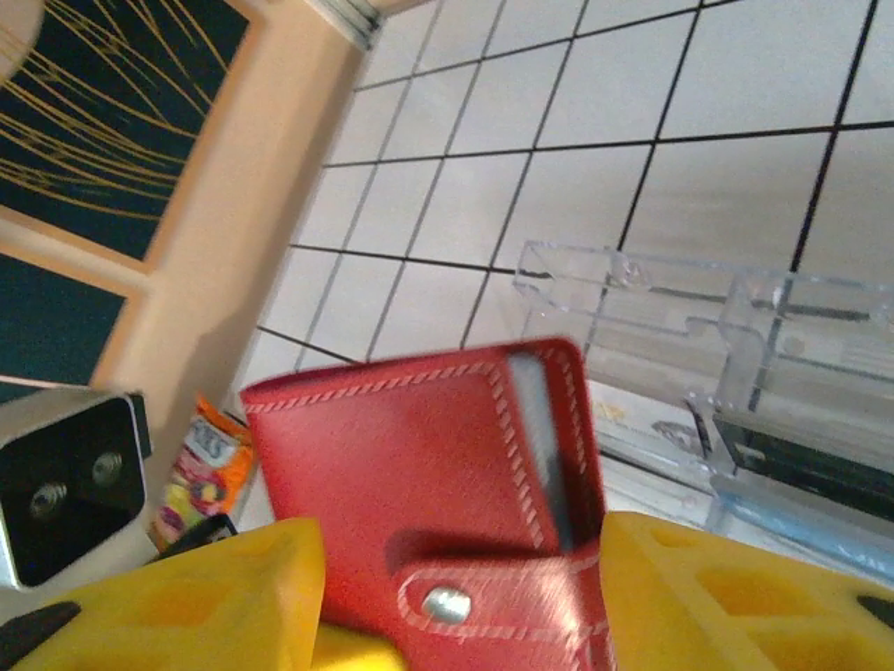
Find any card holder and give the pixel. x=419, y=489
